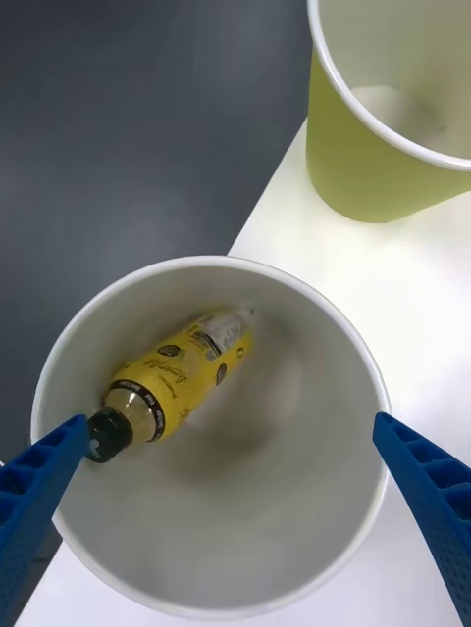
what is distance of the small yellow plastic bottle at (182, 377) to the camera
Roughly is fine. ~30cm
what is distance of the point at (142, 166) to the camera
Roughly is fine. ~46cm
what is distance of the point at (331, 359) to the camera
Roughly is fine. ~28cm
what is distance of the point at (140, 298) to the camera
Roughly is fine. ~25cm
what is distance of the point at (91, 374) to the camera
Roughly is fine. ~27cm
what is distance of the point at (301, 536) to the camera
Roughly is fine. ~25cm
